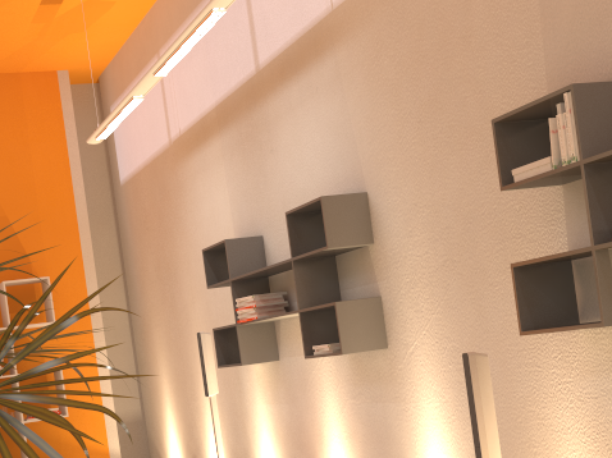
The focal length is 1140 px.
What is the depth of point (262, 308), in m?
6.839
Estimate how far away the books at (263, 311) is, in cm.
684.5
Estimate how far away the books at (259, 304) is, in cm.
684.5
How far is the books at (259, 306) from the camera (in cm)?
684.1
